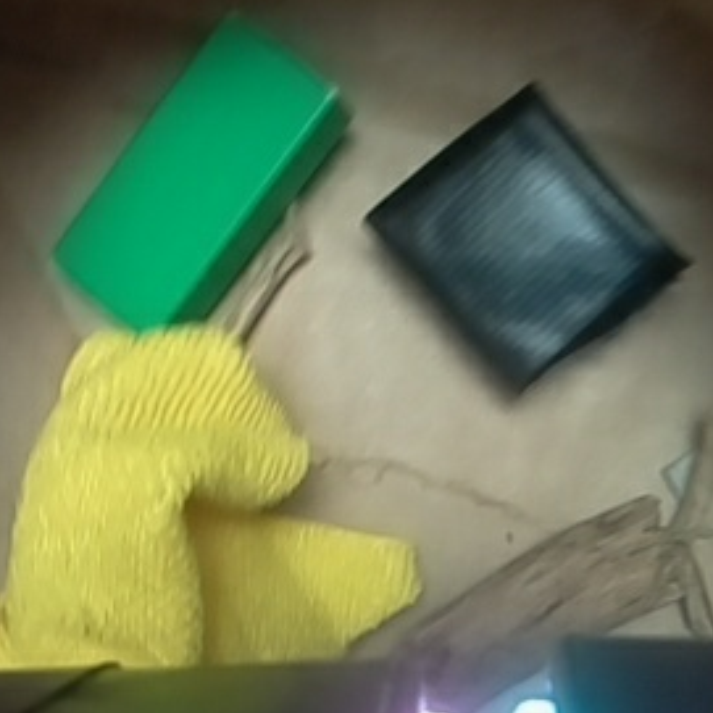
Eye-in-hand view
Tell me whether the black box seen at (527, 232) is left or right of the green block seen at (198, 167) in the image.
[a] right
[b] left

a

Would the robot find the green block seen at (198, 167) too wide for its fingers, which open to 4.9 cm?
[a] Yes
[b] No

b

